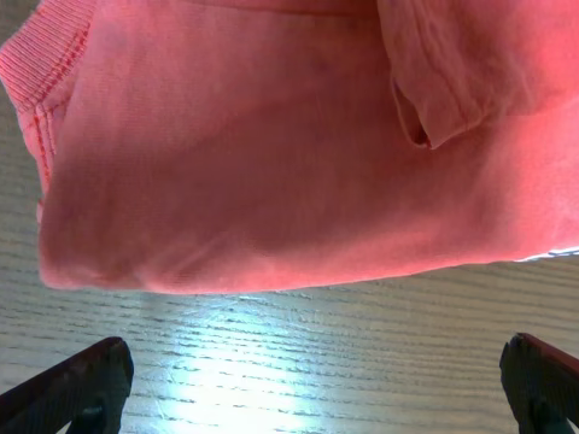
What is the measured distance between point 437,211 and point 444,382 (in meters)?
0.08

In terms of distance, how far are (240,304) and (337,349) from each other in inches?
1.69

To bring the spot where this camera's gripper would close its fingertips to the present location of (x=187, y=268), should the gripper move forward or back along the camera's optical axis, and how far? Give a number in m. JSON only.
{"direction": "forward", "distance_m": 0.036}

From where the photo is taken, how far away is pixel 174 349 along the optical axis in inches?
5.82

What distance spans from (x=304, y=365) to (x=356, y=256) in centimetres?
5.3

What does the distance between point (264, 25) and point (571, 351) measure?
190 millimetres

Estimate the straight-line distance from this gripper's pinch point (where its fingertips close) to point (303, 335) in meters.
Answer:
0.06

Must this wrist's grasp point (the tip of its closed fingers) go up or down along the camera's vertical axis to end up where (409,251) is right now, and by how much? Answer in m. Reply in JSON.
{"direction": "up", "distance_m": 0.022}

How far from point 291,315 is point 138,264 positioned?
59 mm

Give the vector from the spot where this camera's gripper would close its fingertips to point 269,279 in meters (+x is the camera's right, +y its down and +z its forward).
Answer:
(-0.012, -0.013, 0.039)

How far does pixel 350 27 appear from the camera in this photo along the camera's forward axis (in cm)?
13.3

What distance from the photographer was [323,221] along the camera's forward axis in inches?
5.19

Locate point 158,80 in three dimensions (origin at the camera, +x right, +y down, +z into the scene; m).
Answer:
(-0.042, -0.044, 0.129)

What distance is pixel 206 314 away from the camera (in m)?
0.15

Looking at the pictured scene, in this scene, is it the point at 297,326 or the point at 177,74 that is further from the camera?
the point at 297,326

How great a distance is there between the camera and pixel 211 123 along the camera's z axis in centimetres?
13.1

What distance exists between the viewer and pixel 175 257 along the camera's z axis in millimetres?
130

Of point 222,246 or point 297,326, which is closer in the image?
point 222,246

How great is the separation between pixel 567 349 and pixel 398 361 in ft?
0.27

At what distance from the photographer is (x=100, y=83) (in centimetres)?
12.8

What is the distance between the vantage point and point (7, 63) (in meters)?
0.13

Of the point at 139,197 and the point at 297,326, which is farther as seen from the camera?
the point at 297,326

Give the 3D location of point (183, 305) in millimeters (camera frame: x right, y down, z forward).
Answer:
(-38, 32, 146)

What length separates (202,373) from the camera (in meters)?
0.15

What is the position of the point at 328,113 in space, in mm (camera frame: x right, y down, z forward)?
(14, -35, 134)
